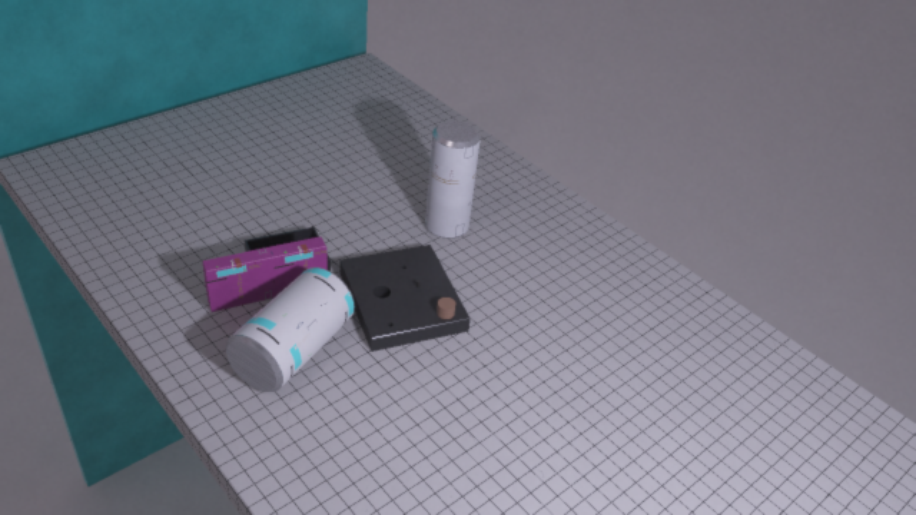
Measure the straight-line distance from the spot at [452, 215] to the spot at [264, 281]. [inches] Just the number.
9.1

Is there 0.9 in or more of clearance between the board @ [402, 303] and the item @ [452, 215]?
Yes.

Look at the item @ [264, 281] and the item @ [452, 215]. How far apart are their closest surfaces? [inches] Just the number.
5.7

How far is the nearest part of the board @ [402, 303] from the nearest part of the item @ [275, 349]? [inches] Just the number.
0.4

